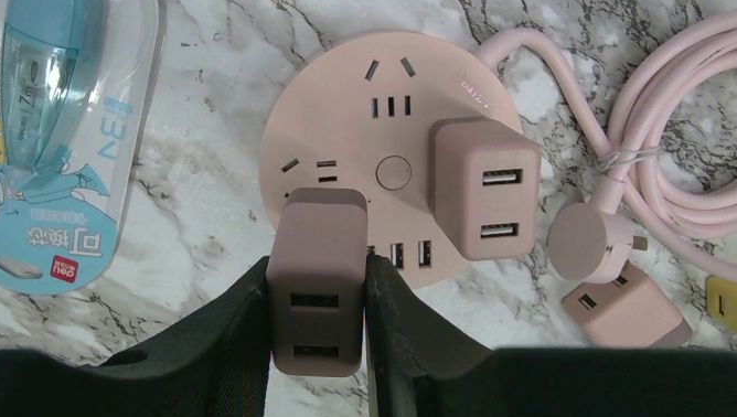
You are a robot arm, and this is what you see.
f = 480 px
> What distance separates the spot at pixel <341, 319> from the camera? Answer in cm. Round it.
~13 centimeters.
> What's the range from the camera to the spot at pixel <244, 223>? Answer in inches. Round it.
~9 inches.
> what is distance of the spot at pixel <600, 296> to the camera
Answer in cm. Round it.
~24 centimeters.
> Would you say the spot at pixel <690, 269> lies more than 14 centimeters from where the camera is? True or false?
True.
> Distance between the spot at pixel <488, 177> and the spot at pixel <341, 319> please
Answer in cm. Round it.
~6 centimeters.
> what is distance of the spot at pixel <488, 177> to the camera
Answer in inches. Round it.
~6 inches.
